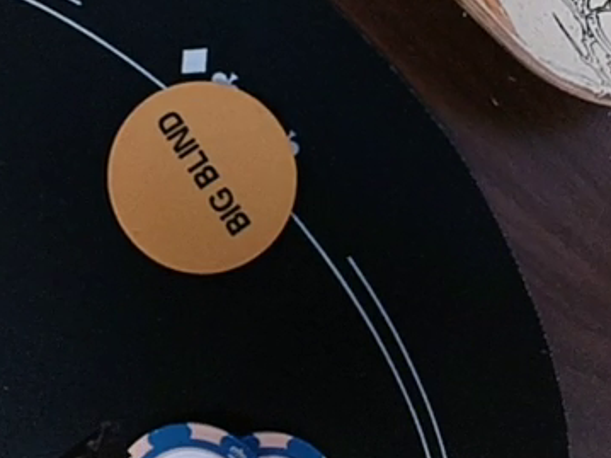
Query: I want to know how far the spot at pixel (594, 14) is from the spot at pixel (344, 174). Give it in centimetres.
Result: roughly 11.6 centimetres
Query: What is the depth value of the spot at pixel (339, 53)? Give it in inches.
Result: roughly 6.3 inches
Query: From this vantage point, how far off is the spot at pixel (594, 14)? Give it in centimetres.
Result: roughly 18.2 centimetres
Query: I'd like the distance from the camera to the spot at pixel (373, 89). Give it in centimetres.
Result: roughly 16.2 centimetres
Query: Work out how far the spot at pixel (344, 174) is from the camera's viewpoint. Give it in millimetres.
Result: roughly 158 millimetres
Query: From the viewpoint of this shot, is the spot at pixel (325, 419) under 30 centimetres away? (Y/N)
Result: Y
